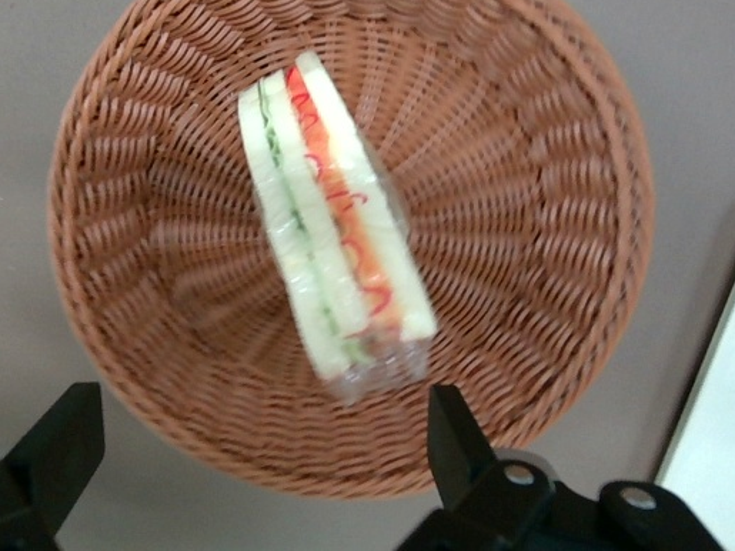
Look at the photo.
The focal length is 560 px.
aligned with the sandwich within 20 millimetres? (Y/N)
N
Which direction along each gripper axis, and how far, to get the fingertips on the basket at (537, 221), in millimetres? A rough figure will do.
Using the gripper's own axes, the move from the fingertips to the basket at (537, 221) is 138 millimetres to the right, 25 millimetres up and 147 millimetres forward.
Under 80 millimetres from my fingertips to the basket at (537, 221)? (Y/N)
N
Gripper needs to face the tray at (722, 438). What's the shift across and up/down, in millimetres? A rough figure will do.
Roughly 271 millimetres to the right and 116 millimetres down.
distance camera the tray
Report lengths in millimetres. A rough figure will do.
Estimated at 345 millimetres.
